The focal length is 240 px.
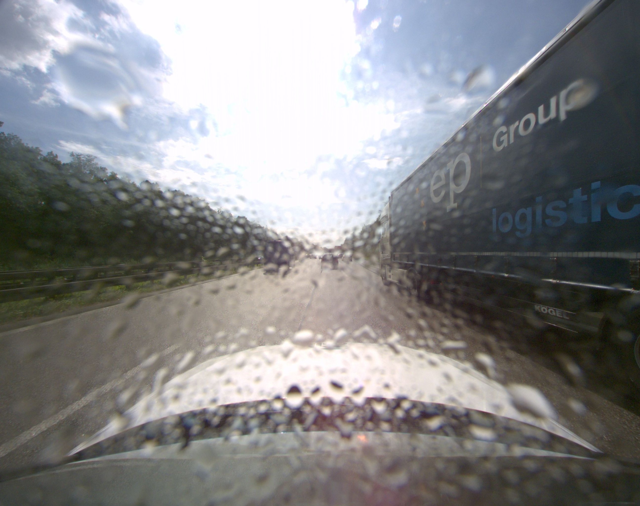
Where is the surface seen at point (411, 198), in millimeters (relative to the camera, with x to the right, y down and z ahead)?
(2727, -1633, 7492)

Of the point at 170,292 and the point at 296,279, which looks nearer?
the point at 170,292

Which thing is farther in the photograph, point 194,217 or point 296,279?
point 194,217

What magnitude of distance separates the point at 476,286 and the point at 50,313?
10455 mm

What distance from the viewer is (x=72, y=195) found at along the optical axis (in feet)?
105

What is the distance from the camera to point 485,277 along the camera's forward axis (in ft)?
16.0

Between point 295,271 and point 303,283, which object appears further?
point 295,271

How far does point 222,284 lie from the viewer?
12.0 m

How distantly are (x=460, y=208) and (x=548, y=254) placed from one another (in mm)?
2108

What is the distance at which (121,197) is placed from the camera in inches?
1886

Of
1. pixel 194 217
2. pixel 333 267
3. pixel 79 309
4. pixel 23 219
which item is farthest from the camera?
pixel 194 217

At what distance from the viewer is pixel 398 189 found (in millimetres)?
8789

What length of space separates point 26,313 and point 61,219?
3668cm

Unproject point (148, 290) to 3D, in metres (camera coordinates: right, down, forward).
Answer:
(-7.28, 1.60, 9.91)

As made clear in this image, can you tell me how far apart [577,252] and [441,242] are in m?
3.04

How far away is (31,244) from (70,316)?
3840 cm

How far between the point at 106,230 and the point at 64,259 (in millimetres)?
8697

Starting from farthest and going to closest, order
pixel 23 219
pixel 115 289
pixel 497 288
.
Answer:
pixel 23 219 → pixel 115 289 → pixel 497 288

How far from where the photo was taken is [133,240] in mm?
50006

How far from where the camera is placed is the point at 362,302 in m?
7.22

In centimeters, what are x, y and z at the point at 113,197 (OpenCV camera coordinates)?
(-4305, -1100, 4893)

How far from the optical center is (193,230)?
202 ft

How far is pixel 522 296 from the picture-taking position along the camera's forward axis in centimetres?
400
